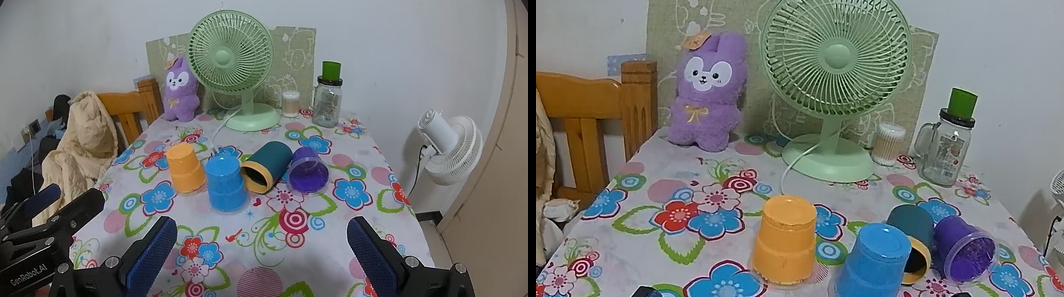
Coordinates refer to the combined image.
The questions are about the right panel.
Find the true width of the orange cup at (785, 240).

60 mm

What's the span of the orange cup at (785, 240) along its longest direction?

92 mm

